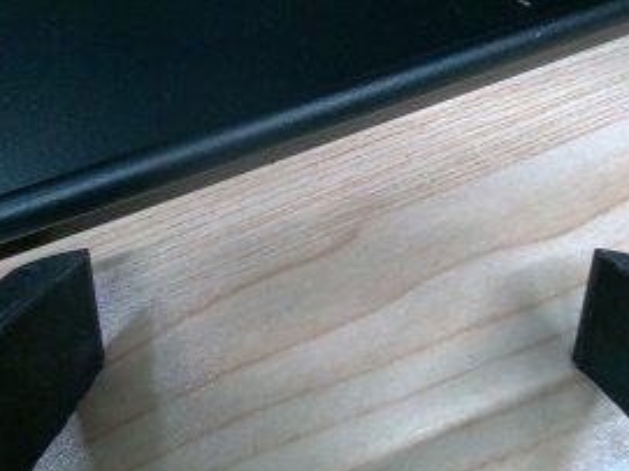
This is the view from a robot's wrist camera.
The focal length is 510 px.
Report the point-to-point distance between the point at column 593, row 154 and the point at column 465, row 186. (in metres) 0.049 meters
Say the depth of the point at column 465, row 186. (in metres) 0.179 meters
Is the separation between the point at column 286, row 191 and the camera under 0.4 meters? Yep
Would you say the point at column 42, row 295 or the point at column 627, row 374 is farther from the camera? The point at column 627, row 374
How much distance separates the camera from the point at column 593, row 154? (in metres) 0.185 meters
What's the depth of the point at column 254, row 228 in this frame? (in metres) 0.171 meters
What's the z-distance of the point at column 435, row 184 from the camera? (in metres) 0.179 meters
